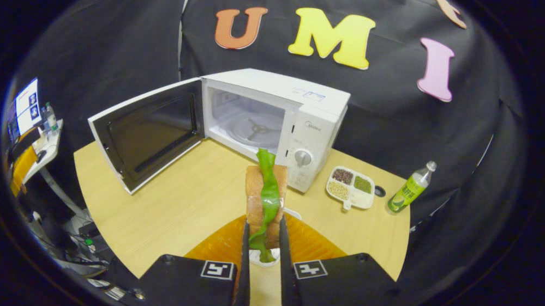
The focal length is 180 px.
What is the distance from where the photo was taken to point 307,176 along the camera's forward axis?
410 mm

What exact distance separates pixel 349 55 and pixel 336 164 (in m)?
0.492

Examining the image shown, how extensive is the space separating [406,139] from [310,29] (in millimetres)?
669

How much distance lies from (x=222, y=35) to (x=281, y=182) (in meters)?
0.930

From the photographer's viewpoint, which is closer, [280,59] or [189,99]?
[189,99]

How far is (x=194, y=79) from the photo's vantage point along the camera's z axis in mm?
441

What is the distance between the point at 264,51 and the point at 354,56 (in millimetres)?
404

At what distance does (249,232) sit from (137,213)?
37.0 centimetres

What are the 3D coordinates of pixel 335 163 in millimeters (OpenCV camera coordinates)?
(227, 42, 596)

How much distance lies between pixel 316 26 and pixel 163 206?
2.939 feet

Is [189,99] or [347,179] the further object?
[347,179]

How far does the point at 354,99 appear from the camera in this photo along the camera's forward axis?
62.9 centimetres

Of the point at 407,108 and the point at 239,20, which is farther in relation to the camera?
the point at 239,20

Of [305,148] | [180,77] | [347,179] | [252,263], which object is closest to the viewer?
[252,263]

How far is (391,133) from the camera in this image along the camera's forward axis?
608 millimetres

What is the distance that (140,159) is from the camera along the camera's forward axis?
361mm

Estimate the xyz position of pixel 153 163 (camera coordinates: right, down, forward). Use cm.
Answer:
(-32.7, 3.5, 40.2)

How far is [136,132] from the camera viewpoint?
319 millimetres

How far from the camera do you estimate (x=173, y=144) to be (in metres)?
0.472

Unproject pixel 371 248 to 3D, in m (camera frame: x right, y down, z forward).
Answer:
(0.247, 0.267, 0.319)

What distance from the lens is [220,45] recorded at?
2.374 feet

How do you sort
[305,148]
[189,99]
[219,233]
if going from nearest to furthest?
[219,233] → [305,148] → [189,99]

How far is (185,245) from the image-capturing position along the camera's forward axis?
10.97 inches
